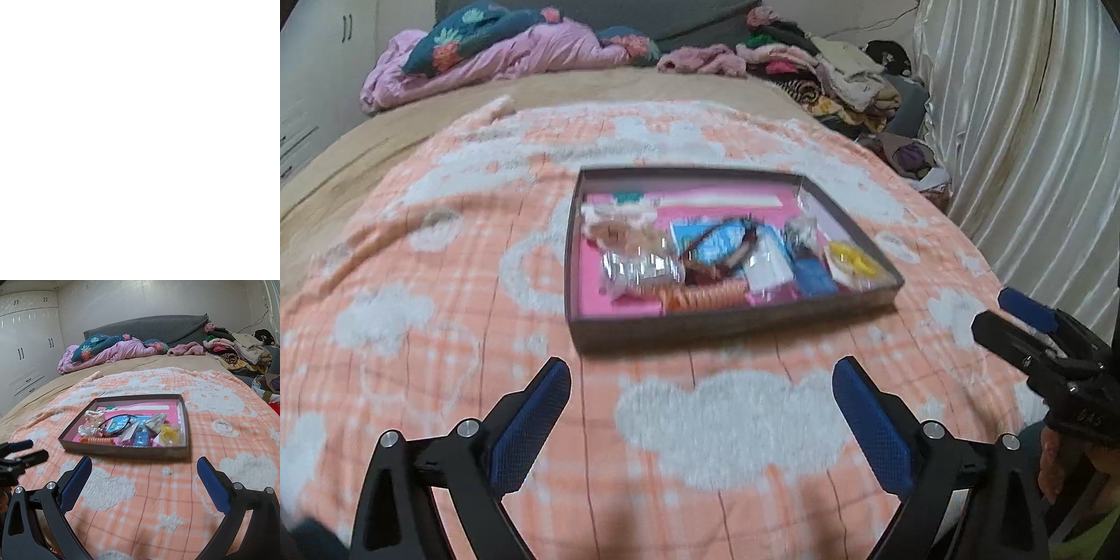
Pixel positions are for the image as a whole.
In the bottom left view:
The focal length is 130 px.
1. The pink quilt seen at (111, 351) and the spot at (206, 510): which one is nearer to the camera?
I'd say the spot at (206, 510).
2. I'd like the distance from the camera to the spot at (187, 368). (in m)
Depth: 0.790 m.
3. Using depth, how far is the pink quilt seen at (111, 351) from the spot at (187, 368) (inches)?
~41.1 in
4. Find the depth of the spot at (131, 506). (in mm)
183 mm.
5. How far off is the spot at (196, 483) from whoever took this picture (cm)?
That's 19.0 cm.
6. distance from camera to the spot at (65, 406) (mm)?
Approximately 480 mm.
